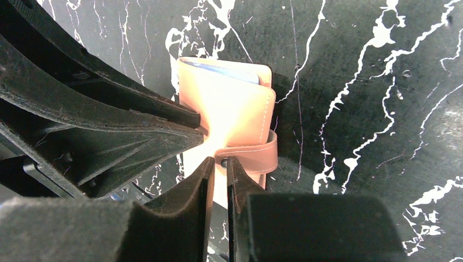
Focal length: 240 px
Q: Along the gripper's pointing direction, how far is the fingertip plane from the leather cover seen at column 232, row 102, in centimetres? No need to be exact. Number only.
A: 3
